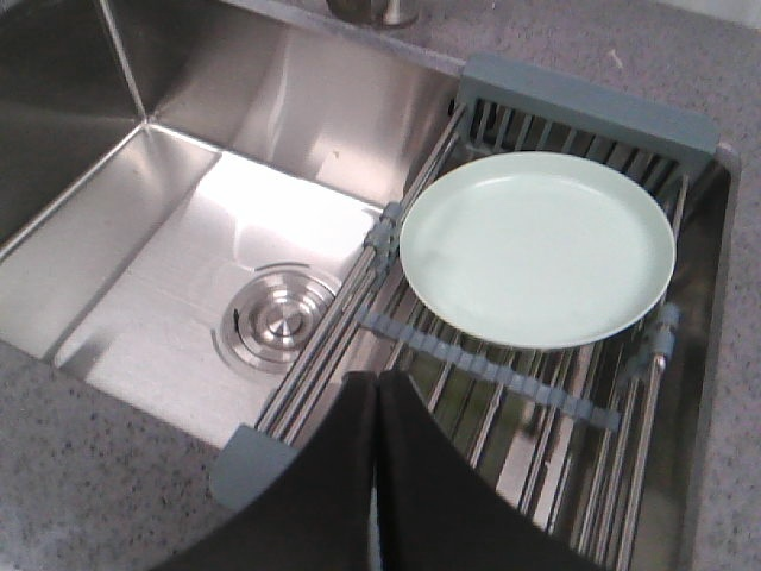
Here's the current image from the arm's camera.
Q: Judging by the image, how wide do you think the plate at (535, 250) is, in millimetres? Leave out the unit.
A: 178
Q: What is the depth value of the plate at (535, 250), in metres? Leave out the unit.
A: 0.422
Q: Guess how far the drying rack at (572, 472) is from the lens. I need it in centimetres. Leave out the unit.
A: 37.4
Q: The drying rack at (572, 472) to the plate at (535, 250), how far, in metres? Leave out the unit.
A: 0.150
